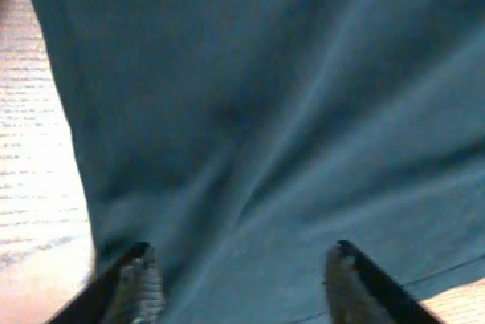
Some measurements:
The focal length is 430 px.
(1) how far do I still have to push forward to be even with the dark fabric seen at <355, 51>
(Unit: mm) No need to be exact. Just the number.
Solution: 147
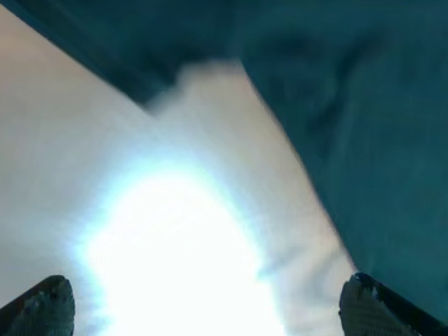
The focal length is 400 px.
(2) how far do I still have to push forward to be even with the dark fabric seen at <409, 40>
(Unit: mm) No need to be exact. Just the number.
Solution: 212
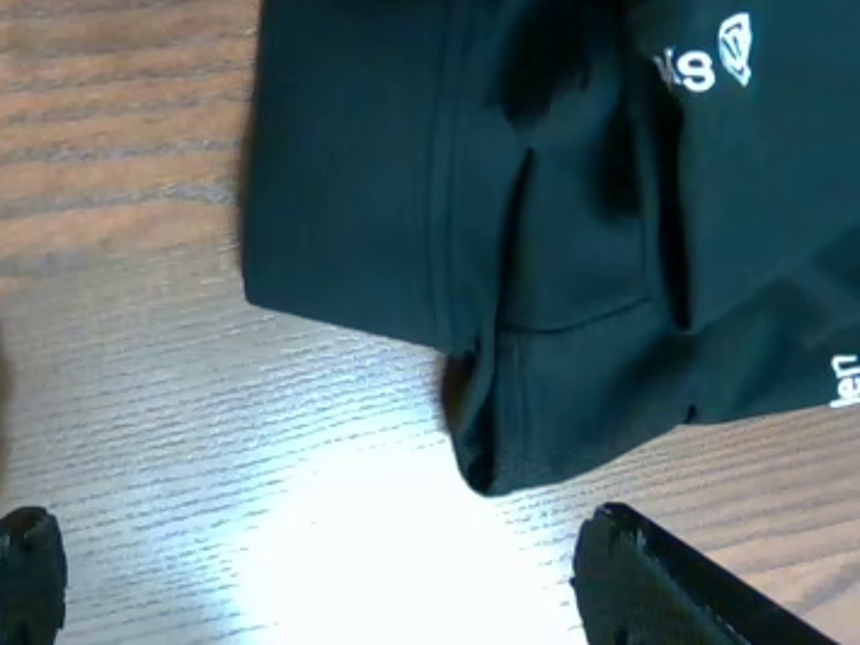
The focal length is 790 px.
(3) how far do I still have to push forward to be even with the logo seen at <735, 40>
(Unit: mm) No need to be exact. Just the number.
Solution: 126
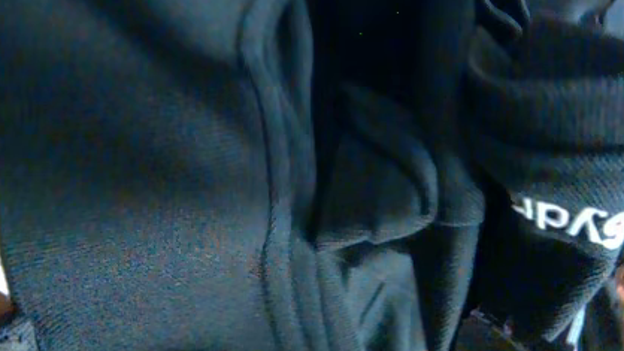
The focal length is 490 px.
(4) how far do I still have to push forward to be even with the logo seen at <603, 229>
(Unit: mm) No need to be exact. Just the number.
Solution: 9
